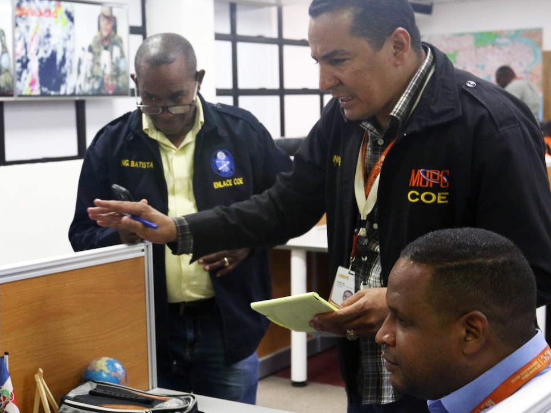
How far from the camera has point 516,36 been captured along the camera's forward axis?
1105 cm

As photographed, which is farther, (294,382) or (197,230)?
(294,382)

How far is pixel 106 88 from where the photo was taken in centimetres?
611

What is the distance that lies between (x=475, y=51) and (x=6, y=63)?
315 inches

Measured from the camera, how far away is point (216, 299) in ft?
6.82

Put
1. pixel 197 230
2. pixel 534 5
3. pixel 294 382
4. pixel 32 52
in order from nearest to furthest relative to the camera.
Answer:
pixel 197 230
pixel 294 382
pixel 32 52
pixel 534 5

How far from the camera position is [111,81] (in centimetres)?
613

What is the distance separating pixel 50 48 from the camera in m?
5.66

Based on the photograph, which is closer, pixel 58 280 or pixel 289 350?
pixel 58 280

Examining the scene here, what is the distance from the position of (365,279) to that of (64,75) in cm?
460

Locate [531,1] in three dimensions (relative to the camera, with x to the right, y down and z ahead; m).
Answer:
(3.72, -2.98, 10.88)

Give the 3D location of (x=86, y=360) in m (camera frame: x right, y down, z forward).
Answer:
(-0.46, 0.37, 1.81)

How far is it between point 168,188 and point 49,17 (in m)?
3.97

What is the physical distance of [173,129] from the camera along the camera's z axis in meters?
2.15

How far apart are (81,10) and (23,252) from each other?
193 centimetres

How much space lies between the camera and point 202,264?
2.08 m

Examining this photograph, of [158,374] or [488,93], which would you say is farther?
[158,374]

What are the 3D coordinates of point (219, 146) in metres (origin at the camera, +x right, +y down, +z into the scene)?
(-0.16, -0.18, 2.20)

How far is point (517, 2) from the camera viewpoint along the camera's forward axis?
1102 centimetres

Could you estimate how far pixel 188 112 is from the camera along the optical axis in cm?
215

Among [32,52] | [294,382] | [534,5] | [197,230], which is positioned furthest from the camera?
[534,5]

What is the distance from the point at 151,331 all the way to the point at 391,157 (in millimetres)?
815

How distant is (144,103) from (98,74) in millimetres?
4123
